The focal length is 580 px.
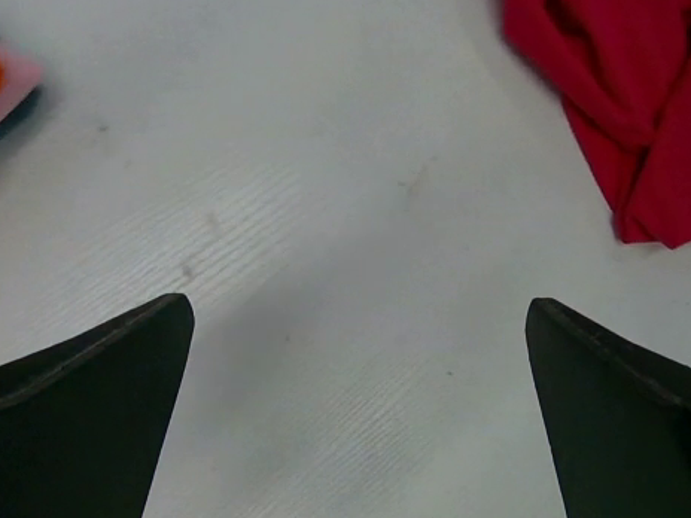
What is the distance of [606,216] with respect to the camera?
351 mm

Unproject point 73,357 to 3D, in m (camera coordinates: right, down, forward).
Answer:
(-0.047, 0.017, 0.104)

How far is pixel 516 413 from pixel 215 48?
0.266 m

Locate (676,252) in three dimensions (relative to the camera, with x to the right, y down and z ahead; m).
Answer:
(0.212, -0.004, 0.358)

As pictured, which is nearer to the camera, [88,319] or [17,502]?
[17,502]

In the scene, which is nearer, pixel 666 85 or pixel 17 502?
pixel 17 502

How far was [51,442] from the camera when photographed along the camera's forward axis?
3.62 inches

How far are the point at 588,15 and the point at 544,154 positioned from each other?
0.268 feet

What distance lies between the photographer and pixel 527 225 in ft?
1.123

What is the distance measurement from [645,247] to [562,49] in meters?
0.134

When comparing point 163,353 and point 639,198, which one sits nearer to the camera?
point 163,353

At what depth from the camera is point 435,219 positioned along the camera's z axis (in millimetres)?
333

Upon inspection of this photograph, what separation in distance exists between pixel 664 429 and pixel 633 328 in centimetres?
30.4

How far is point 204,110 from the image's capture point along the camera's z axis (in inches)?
12.38

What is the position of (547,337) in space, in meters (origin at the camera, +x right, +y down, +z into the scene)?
(0.046, 0.018, 0.131)

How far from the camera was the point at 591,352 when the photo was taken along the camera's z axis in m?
0.103

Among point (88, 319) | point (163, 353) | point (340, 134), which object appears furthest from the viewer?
point (340, 134)

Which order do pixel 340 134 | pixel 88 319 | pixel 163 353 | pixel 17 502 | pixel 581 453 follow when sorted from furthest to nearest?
pixel 340 134 > pixel 88 319 > pixel 163 353 > pixel 581 453 > pixel 17 502

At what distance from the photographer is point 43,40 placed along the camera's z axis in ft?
0.994

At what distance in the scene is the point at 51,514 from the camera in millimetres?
92

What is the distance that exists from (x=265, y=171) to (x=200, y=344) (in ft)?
0.320

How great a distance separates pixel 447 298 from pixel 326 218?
0.270 ft

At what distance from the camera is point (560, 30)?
0.331 meters
